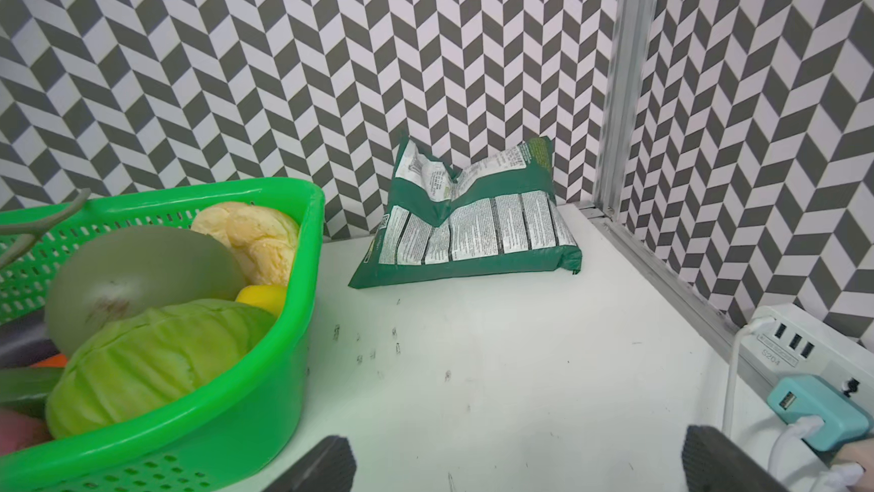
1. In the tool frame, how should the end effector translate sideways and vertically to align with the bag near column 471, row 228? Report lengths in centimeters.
To center the bag near column 471, row 228 on the tool axis, the gripper moves 1.7 cm to the left and 5.8 cm down.
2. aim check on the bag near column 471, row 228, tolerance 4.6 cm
No
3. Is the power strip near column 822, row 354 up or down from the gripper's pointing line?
In the tool frame, pointing straight at the power strip near column 822, row 354 requires the gripper to move down.
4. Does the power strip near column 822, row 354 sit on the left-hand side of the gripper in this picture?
No
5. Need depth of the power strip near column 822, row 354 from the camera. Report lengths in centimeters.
By my estimate, the power strip near column 822, row 354 is 24.0 cm from the camera.
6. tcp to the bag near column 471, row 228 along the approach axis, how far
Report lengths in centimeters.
In the gripper's forward direction, the gap from the tips to the bag near column 471, row 228 measures 26.9 cm.
